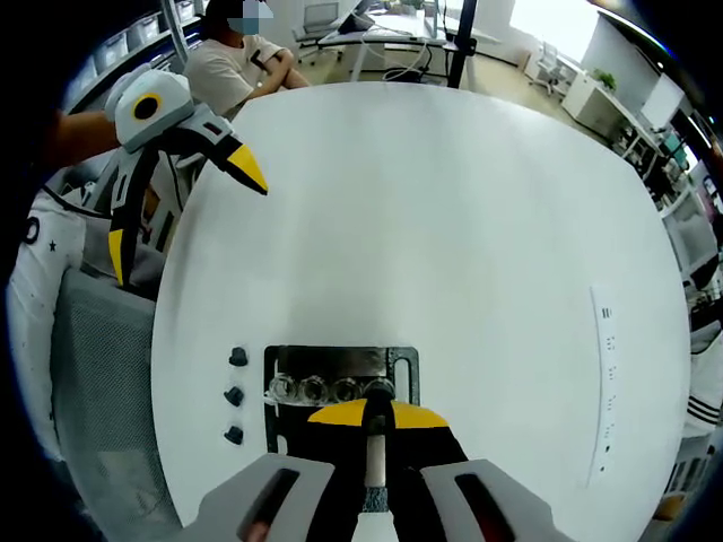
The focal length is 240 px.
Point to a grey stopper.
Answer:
(382, 392)

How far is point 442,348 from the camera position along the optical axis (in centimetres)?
20.7

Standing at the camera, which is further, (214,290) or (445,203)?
(445,203)

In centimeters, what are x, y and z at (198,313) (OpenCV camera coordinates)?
(-19.4, 3.0, 21.7)

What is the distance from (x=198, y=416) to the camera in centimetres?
18.1

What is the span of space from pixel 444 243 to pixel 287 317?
0.175 metres

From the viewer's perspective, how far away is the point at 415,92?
35.0cm

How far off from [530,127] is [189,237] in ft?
2.088

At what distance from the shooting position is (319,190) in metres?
0.264

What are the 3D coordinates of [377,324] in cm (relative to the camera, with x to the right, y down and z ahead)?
(0.5, 3.4, 21.5)

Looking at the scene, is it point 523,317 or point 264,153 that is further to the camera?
point 264,153

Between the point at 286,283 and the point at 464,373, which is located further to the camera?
the point at 286,283

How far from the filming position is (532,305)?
0.218 m

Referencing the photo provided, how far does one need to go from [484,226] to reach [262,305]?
0.833 feet

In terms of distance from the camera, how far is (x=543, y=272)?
0.230 metres

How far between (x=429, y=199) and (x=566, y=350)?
240 millimetres

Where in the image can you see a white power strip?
[604,384]

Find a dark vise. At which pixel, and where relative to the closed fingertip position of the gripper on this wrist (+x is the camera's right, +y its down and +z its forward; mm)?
(402, 364), offset (23, 6, 75)

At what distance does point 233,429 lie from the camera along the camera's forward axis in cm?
17.4

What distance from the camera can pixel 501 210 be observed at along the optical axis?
25.6 centimetres
